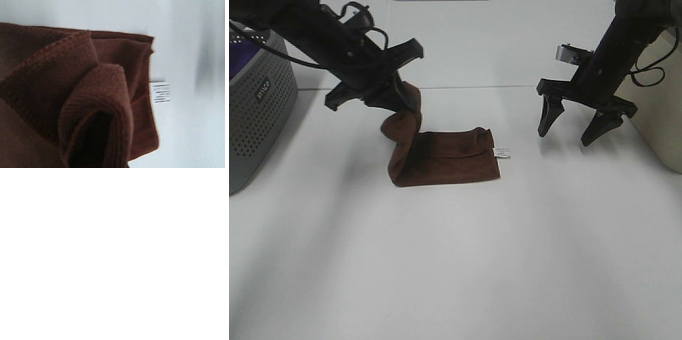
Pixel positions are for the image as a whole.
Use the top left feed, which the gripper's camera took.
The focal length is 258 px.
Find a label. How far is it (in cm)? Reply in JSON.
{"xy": [160, 92], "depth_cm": 31.2}
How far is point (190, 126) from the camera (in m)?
0.350
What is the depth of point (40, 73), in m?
0.108
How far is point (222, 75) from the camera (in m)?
0.381
